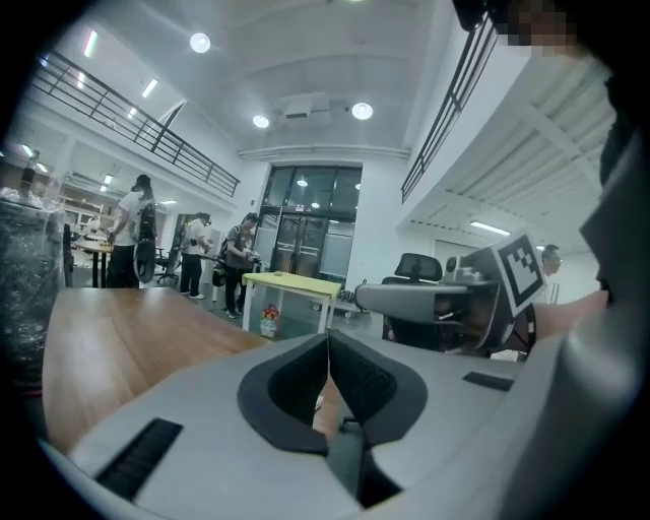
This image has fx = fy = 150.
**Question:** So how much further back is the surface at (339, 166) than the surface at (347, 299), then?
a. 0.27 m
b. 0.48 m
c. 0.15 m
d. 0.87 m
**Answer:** d

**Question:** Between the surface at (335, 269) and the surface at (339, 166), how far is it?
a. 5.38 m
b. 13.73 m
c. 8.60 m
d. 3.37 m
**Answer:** d

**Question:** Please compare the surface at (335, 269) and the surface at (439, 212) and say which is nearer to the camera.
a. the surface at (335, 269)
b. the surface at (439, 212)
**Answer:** b

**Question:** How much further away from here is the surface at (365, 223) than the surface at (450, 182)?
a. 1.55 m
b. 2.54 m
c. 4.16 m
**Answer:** b

